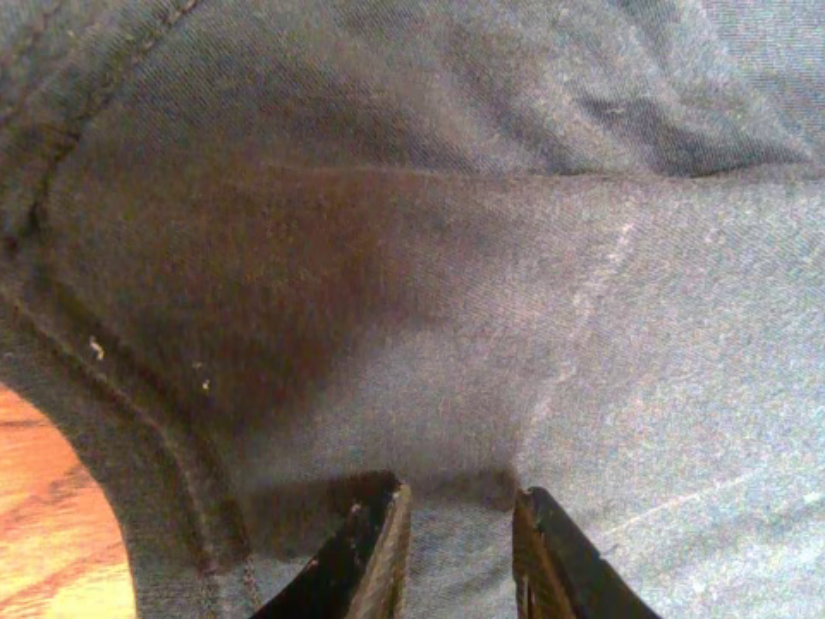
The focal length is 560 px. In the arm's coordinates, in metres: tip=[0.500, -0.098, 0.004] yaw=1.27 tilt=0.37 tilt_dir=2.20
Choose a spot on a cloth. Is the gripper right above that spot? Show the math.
Cloth: at (389, 200)
Going straight down, the gripper lands at: (454, 493)
Error right in the picture: about -0.011 m
Error up in the picture: about 0.051 m
Picture right, in the arm's axes = (cos(yaw), sin(yaw)) = (cos(1.27), sin(1.27)) = (0.296, 0.955)
Picture up, in the arm's axes = (-sin(yaw), cos(yaw)) = (-0.955, 0.296)
Move = error right * picture right + error up * picture up = -0.011 * (0.296, 0.955) + 0.051 * (-0.955, 0.296) = (-0.052, 0.005) m
New position = tip + move = (0.500, -0.098) + (-0.052, 0.005) = (0.448, -0.093) m
Length of the move = sqrt((-0.052)^2 + 0.005^2) = 0.052 m
Lined up (within 0.02 m)? 0.052 >= 0.02, so no
